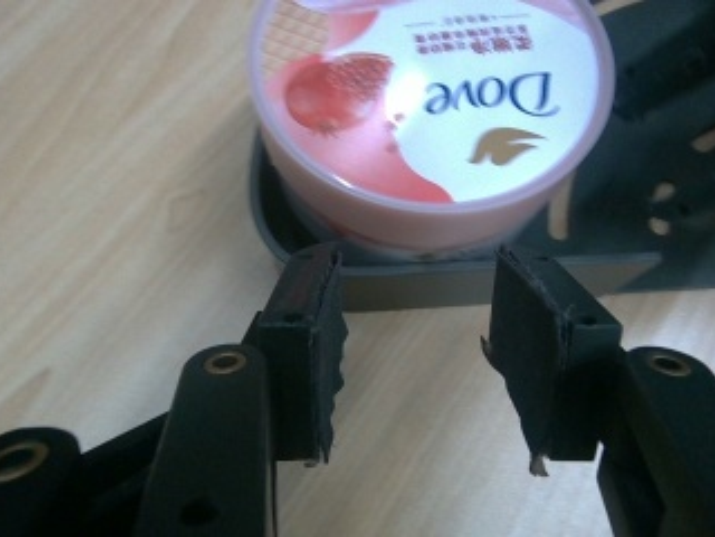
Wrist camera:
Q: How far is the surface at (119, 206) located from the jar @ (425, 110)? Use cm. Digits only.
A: 13.4
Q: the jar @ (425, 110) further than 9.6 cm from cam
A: Yes.
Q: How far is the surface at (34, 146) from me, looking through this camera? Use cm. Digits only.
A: 20.4
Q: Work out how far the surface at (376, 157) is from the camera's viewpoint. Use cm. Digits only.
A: 11.9
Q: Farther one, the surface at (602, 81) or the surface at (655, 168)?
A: surface at (655, 168)
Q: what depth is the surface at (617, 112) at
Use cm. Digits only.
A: 17.4
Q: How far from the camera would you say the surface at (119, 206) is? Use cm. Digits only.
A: 19.4
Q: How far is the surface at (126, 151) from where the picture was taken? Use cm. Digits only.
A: 20.3
